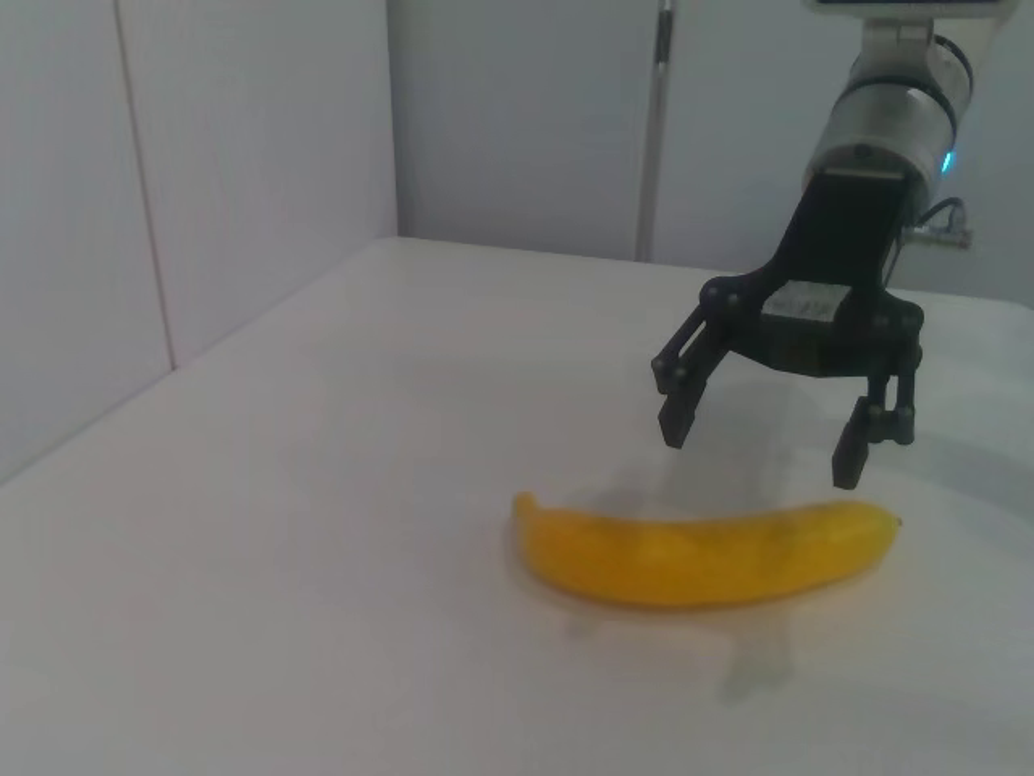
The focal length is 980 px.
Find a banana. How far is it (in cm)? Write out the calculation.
Pixel: (703, 555)
Opposite edges: (517, 550), (882, 559)
Span in the image = √((882 - 517)² + (559 - 550)²) = 365 px
Physical span ≈ 17.0 cm
Depth = focal length · physical span / span in the image = 980 · 17.0 / 365 = 45.6 cm
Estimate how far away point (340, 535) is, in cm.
48.8
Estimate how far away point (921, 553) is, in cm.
47.9
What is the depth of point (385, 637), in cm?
42.0
